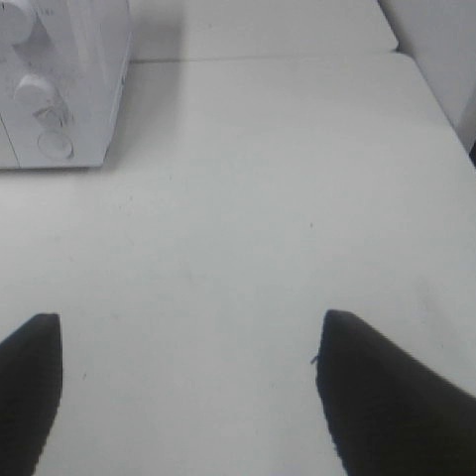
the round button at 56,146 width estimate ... 4 centimeters
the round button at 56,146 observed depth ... 52 centimeters
